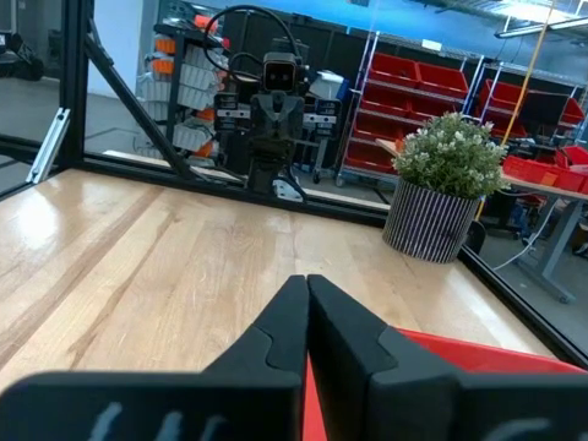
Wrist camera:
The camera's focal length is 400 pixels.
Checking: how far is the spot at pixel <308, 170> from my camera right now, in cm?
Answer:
356.6cm
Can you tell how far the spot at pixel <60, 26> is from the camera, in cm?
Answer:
59.5cm
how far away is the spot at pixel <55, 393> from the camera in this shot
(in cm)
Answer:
3.4cm
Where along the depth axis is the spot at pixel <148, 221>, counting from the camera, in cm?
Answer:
53.2cm
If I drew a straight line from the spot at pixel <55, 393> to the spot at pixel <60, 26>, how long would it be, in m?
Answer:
0.735m
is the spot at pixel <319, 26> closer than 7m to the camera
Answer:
Yes
